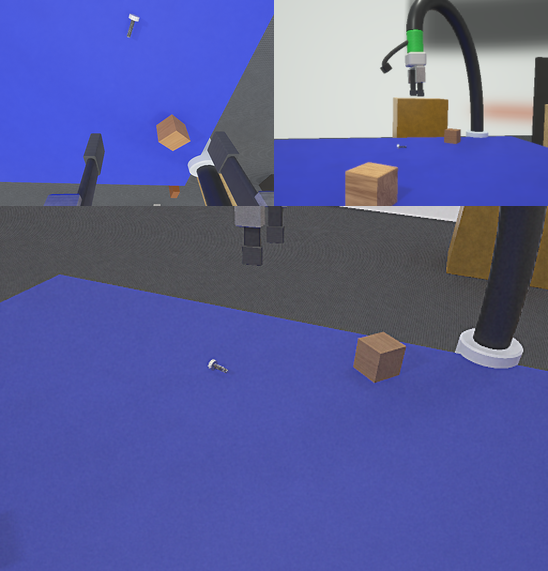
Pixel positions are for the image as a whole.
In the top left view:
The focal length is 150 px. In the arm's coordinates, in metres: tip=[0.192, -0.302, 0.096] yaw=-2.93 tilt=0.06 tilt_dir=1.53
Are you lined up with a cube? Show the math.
Cube: pixel (172, 133)
Going straight down, the gripper lands at: (146, 59)
Gap right in the picture: about 0.052 m
Gap up in the picture: about -0.127 m
Picture right, in the arm's axes = (cos(yaw), sin(yaw)) = (cos(-2.93), sin(-2.93)) = (-0.978, -0.210)
Picture up, in the arm's axes = (-sin(yaw), cos(yaw)) = (0.210, -0.978)
Move = gap right * picture right + gap up * picture up = 0.052 * (-0.978, -0.210) + (-0.127) * (0.210, -0.978) = (-0.078, 0.113) m
Goal = tip + move = (0.192, -0.302) + (-0.078, 0.113) = (0.114, -0.189) m
Distance to move = sqrt((-0.078)^2 + 0.113^2) = 0.137 m
Lined up (within 0.02 m)? 0.137 >= 0.02, so no
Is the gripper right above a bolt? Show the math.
Bolt: pixel (132, 23)
Going straight down, the gripper lands at: (146, 59)
Gap right in the picture: about -0.020 m
Gap up in the picture: about 0.053 m
Picture right, in the arm's axes = (cos(yaw), sin(yaw)) = (cos(-2.93), sin(-2.93)) = (-0.978, -0.210)
Picture up, in the arm's axes = (-sin(yaw), cos(yaw)) = (0.210, -0.978)
Move = gap right * picture right + gap up * picture up = -0.020 * (-0.978, -0.210) + 0.053 * (0.210, -0.978) = (0.031, -0.048) m
Goal = tip + move = (0.192, -0.302) + (0.031, -0.048) = (0.223, -0.350) m
Distance to move = sqrt(0.031^2 + (-0.048)^2) = 0.057 m
Lined up (within 0.02 m)? 0.057 >= 0.02, so no
